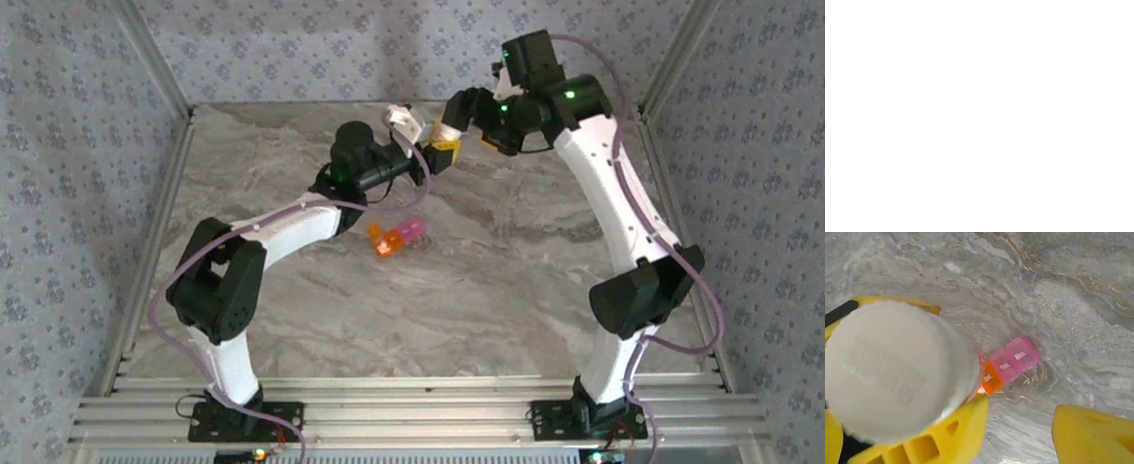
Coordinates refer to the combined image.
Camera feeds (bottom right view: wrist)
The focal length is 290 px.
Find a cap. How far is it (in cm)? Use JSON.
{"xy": [891, 370], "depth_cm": 8.4}
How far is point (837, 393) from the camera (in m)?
0.087
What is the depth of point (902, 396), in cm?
8.2
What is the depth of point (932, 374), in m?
0.082
